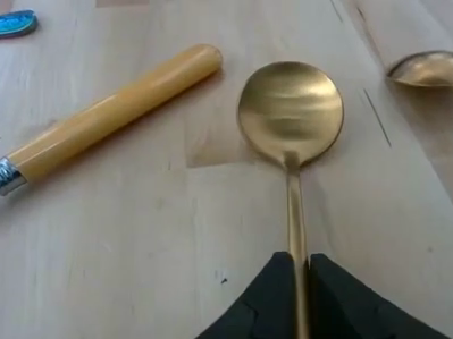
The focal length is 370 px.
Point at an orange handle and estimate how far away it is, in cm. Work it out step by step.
Pixel: (174, 73)
Opposite edges: (18, 169), (216, 48)
Size in the image = √((216 − 18)² + (169 − 48)²) = 232 px
Actual size ≈ 8.4 cm
Distance = focal length × actual size ÷ size in the image = 370 × 8.4 ÷ 232 = 13.4 cm
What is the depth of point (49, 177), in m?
0.122
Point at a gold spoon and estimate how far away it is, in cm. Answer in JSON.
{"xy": [290, 104], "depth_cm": 12.1}
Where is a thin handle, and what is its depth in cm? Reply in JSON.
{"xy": [294, 179], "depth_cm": 10.9}
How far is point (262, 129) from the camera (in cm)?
11.6
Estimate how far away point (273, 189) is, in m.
0.109
